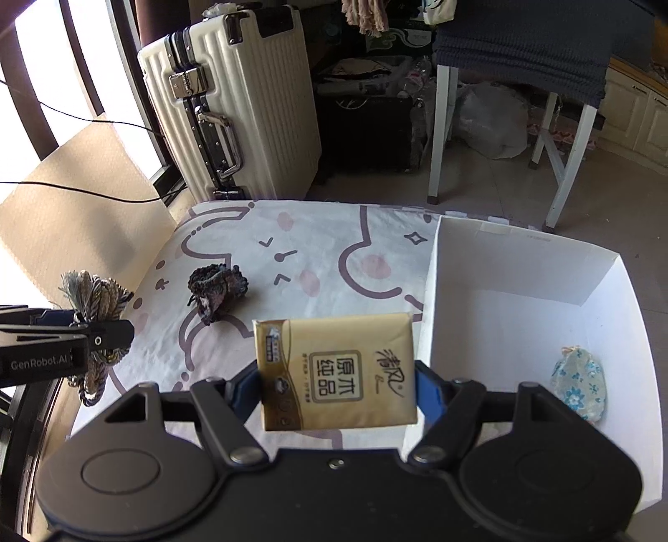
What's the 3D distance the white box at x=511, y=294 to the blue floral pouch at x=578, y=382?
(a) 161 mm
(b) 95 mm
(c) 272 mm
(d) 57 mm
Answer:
a
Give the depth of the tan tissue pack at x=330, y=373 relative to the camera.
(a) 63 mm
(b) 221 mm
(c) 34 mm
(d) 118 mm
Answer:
d
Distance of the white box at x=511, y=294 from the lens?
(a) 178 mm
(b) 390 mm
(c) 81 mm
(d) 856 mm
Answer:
b
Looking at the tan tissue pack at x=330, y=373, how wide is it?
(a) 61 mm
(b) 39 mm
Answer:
a
